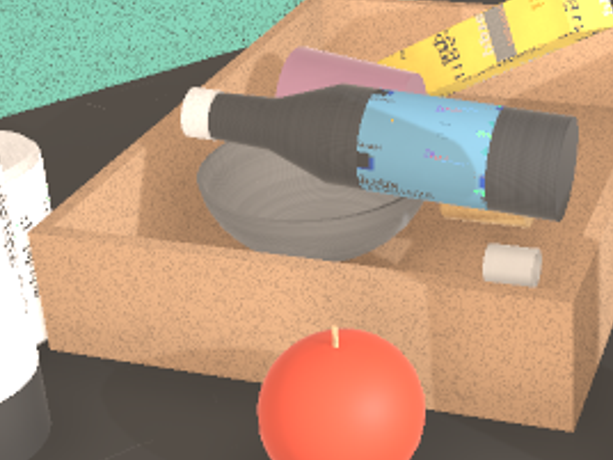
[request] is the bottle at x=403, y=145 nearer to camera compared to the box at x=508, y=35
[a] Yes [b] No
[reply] [a] Yes
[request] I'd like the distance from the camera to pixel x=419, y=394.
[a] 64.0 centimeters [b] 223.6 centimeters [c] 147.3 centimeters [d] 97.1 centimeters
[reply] [a] 64.0 centimeters
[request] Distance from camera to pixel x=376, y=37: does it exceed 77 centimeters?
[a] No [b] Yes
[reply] [b] Yes
